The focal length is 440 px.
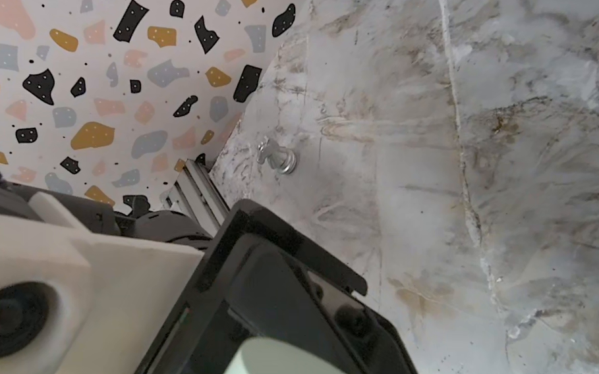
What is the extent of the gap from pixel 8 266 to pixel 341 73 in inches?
18.51

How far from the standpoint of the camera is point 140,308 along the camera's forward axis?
0.134 meters

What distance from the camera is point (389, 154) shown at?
1.446 ft

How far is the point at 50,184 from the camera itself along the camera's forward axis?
61.7 cm

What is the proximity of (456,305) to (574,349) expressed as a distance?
7.9 cm

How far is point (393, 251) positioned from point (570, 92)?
0.171 meters

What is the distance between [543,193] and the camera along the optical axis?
339mm

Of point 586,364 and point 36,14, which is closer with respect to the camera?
point 586,364

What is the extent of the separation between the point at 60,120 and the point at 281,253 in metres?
0.570

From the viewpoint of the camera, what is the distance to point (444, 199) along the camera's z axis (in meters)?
0.388

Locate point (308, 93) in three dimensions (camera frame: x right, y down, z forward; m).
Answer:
(0.007, -0.104, 0.546)

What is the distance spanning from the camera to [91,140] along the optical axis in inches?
24.29

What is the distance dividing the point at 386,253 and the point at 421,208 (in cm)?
4.8

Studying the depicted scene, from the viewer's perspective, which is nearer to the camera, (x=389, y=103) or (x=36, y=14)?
(x=389, y=103)

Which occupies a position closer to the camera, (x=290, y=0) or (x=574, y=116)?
(x=574, y=116)

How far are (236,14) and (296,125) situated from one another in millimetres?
204

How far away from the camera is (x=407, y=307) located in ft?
1.254

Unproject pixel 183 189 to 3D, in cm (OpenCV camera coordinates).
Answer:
(-18.9, 0.5, 69.3)

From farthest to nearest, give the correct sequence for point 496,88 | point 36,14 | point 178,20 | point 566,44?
point 178,20
point 36,14
point 496,88
point 566,44

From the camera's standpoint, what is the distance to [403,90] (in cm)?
45.0

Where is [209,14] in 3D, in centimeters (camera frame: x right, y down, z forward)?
(-12.9, -22.4, 61.9)

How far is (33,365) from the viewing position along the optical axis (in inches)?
3.57

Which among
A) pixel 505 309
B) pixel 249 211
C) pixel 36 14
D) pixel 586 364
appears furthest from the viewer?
pixel 36 14
